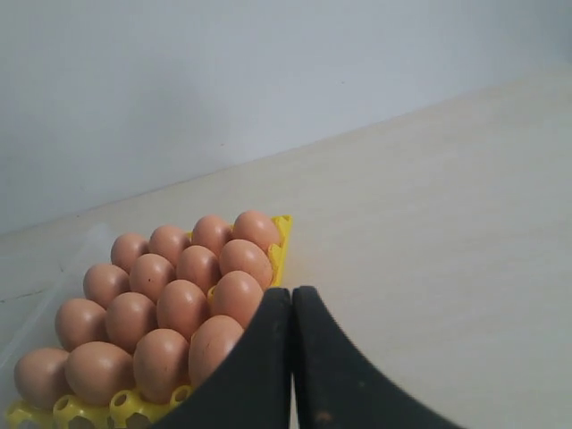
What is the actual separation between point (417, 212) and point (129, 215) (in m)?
0.432

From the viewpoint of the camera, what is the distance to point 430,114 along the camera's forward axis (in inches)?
25.99

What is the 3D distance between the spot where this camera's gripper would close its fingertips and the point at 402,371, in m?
0.228

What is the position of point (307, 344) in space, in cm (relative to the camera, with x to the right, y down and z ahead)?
(0.5, 2.9, 8.7)

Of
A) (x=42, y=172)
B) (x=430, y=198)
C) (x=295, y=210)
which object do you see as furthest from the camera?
(x=42, y=172)

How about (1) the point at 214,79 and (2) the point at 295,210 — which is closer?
(2) the point at 295,210

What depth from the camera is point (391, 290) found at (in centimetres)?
38.1

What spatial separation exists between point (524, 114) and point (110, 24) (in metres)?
0.561

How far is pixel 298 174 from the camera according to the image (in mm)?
623

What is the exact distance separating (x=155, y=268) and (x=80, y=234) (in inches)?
13.39

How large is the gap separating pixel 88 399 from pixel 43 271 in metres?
0.297

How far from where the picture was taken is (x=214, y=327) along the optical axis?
0.999ft

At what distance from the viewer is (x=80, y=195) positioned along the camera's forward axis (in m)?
0.740

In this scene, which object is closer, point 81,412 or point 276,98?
point 81,412

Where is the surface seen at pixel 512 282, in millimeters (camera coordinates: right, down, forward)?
(180, 68, 351)

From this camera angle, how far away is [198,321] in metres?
0.345

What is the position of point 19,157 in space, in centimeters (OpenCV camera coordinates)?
(-41.8, -6.2, 70.1)

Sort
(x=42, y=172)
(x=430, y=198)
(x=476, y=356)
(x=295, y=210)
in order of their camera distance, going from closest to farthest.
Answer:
(x=476, y=356) → (x=430, y=198) → (x=295, y=210) → (x=42, y=172)

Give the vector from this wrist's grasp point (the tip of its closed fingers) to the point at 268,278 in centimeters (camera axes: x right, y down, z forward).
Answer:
(-1.5, 3.6, 25.6)

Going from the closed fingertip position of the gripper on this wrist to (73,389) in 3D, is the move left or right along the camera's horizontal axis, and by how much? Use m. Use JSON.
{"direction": "left", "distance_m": 0.153}

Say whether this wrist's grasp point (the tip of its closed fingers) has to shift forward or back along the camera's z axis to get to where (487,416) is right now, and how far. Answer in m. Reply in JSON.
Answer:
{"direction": "forward", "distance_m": 0.151}

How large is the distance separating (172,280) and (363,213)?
22.0 centimetres

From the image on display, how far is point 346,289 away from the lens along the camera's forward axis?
0.399 meters

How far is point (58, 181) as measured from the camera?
0.726 meters

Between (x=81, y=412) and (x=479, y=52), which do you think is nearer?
(x=81, y=412)

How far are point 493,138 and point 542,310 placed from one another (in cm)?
28.1

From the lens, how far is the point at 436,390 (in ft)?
0.965
